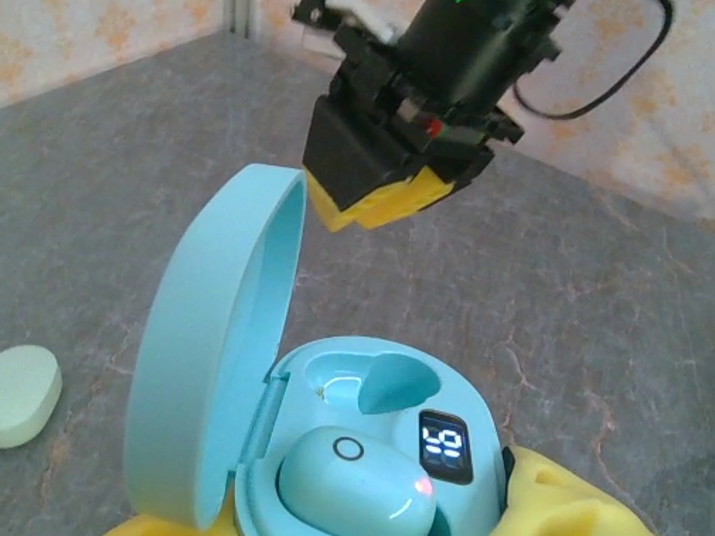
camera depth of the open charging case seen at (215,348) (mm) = 55
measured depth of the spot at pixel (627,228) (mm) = 589
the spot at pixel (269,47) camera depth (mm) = 776
